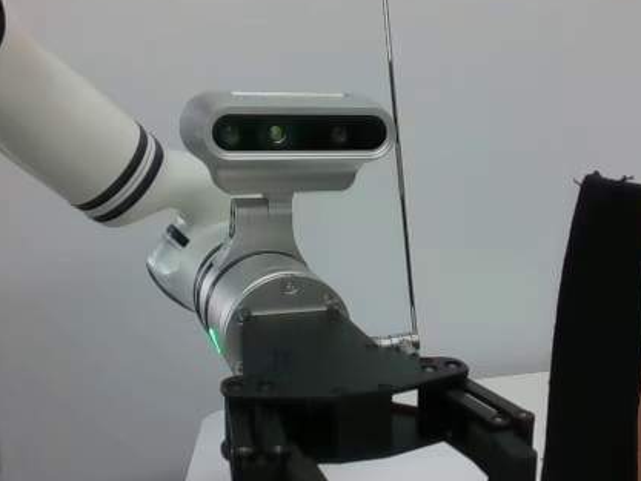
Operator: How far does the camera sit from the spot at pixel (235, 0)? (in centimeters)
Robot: Maybe 80.2 centimeters.
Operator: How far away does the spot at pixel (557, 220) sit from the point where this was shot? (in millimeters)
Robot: Roughly 834 millimeters from the viewpoint.
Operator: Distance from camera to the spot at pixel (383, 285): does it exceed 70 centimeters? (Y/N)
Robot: Y.
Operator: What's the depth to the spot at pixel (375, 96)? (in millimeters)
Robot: I'd say 813 millimeters.
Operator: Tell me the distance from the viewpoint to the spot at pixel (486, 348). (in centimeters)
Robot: The depth is 84.6 centimeters.
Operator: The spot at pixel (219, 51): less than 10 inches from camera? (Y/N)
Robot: N.
